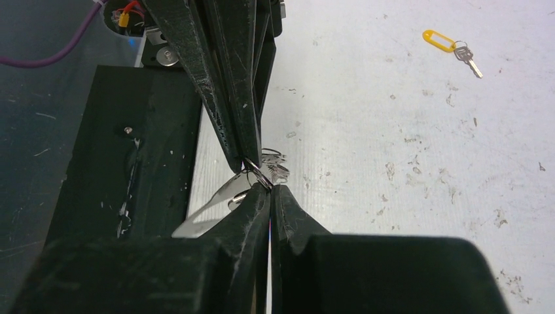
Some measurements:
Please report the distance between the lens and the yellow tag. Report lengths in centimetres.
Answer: 40.7
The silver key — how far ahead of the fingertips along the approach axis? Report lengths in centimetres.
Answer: 28.5
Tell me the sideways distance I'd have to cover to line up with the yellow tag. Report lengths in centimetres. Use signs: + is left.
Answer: -23.1
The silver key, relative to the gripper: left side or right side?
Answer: right
